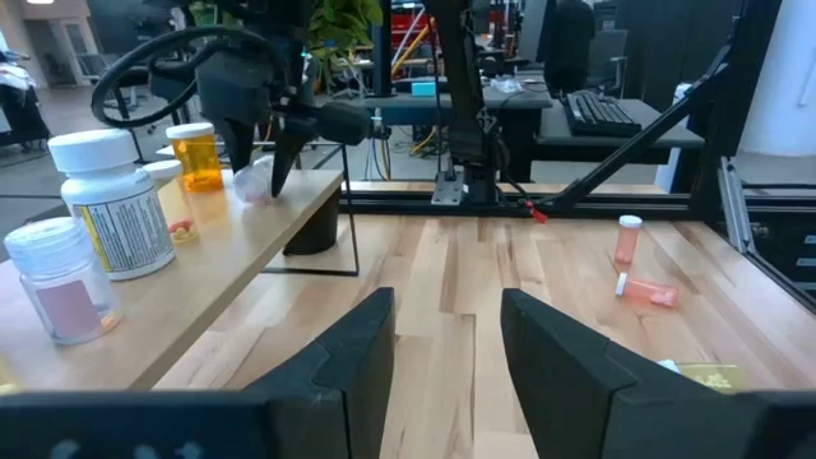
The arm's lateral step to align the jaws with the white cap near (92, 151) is 0.201 m left.
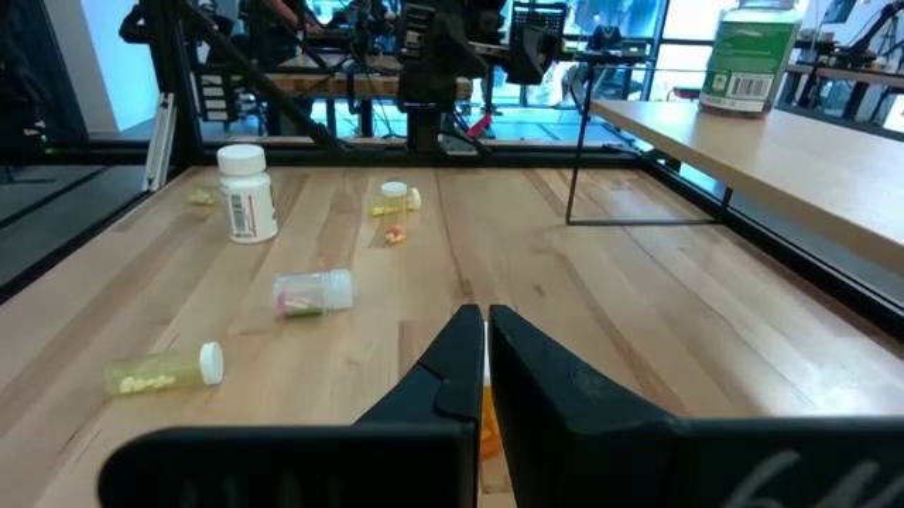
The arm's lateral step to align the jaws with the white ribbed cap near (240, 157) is 0.216 m left.
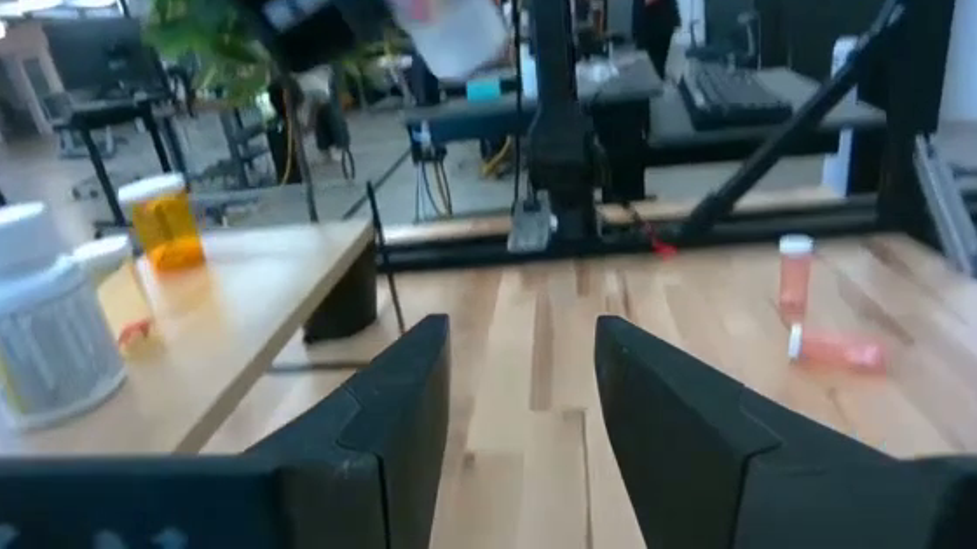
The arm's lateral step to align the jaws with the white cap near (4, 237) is 0.206 m left.
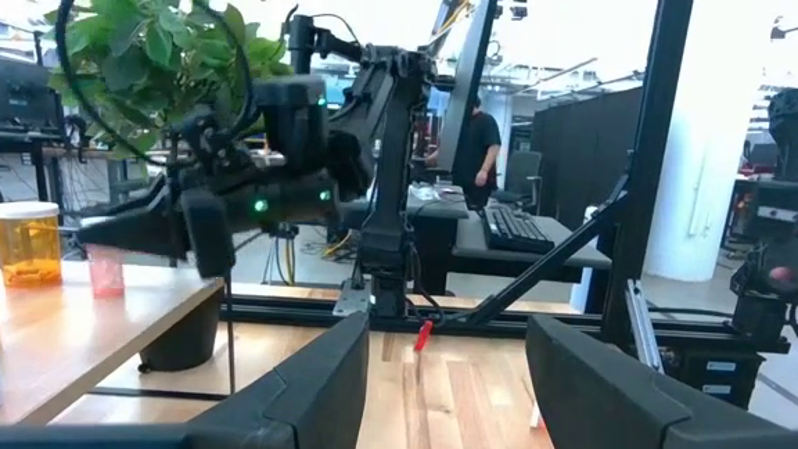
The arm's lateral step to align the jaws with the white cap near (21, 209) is 0.325 m left.
